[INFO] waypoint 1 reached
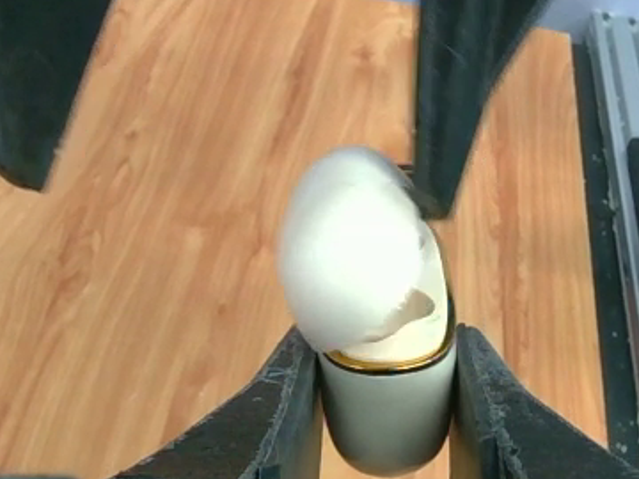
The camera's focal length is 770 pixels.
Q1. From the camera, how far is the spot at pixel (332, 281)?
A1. Estimated at 11.4 centimetres.

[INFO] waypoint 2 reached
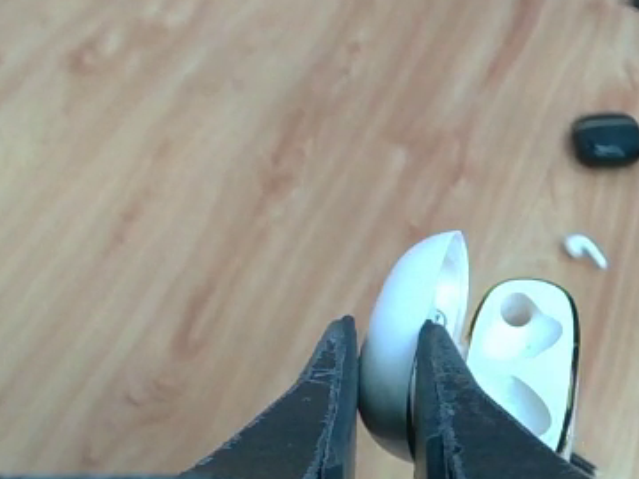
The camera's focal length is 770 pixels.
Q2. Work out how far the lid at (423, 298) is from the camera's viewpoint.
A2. Looks like 14.3 centimetres.

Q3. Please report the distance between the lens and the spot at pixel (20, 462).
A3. The spot at pixel (20, 462) sits about 44.6 centimetres away.

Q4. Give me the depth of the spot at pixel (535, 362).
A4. Maybe 14.8 centimetres.

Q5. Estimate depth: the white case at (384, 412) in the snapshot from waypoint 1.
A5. It's roughly 11.5 centimetres from the lens.

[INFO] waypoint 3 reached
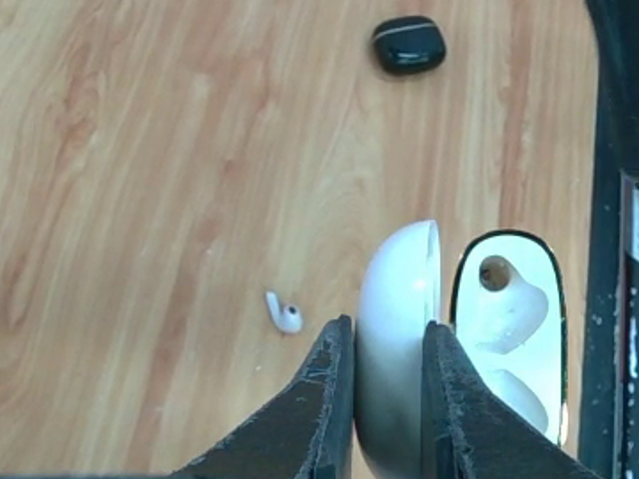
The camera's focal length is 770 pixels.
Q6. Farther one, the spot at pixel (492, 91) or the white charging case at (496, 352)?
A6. The spot at pixel (492, 91) lies farther out.

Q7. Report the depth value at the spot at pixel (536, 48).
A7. I'd say 60.3 centimetres.

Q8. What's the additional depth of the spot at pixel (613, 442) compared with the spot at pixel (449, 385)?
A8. I'd say 37.9 centimetres.

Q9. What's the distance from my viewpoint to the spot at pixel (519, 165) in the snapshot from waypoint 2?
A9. Maybe 55.6 centimetres.

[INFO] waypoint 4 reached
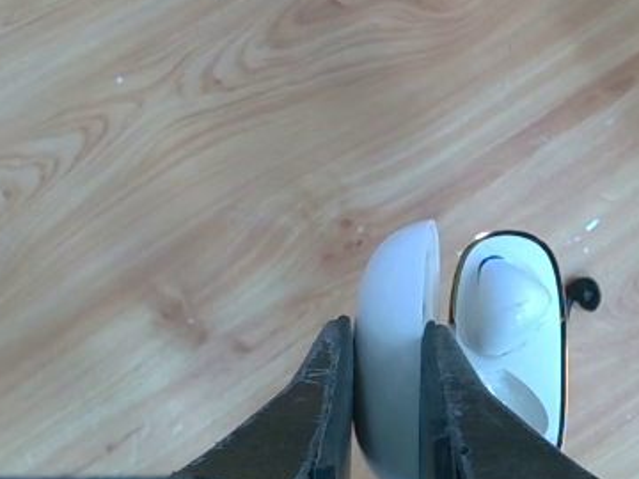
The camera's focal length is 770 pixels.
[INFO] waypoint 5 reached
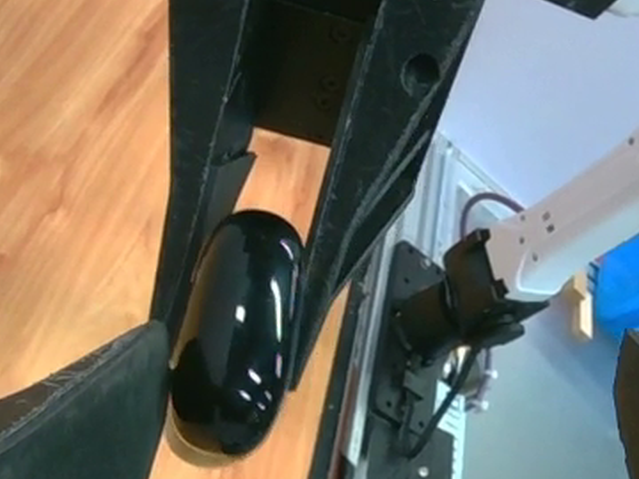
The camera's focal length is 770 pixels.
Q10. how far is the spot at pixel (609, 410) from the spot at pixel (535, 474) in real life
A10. Straight line: 21.5 centimetres.

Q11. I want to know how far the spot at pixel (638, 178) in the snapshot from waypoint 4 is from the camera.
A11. Depth: 38.3 centimetres.

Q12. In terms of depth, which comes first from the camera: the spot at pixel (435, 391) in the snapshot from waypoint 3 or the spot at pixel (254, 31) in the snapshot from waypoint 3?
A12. The nearer one is the spot at pixel (435, 391) in the snapshot from waypoint 3.

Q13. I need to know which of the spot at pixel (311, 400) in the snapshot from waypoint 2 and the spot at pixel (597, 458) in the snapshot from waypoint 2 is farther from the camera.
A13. That's the spot at pixel (597, 458) in the snapshot from waypoint 2.

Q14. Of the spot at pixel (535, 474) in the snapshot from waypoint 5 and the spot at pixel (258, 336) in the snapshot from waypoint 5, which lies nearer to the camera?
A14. Closer: the spot at pixel (258, 336) in the snapshot from waypoint 5

